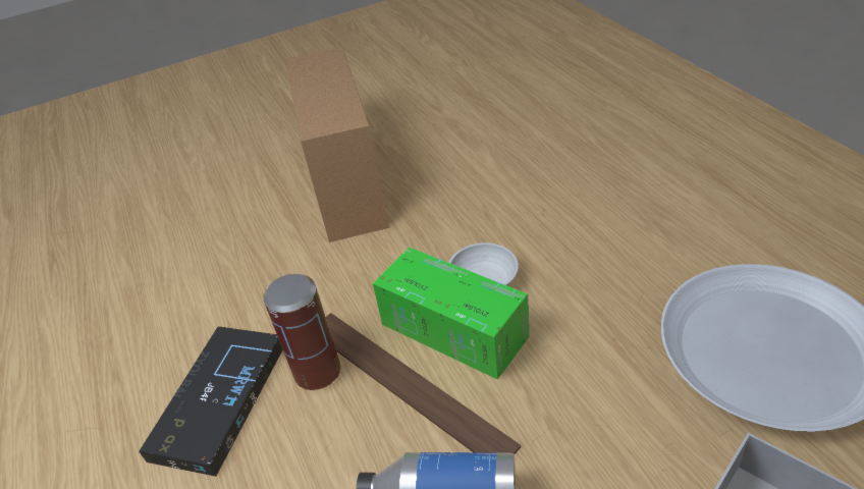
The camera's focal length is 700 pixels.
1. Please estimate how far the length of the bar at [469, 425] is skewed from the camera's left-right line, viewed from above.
43°.
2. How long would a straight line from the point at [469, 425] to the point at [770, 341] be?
0.332 metres.
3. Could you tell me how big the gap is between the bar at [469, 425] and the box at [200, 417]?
0.034 metres.
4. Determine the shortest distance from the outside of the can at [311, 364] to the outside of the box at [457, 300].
0.068 metres.
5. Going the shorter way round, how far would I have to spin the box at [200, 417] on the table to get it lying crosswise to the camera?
75°.
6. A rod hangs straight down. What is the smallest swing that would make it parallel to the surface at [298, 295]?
89°.
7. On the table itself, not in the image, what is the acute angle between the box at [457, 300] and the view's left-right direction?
35°.
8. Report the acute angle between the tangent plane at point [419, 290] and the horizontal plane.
0°.
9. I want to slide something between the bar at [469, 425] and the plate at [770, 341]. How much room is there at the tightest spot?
0.174 metres.
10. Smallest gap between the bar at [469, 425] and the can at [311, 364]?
0.007 metres.
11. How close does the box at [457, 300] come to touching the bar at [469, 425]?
0.027 metres.
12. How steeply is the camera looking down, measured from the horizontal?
41°.
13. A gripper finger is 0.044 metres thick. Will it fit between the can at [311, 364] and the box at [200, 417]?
No.
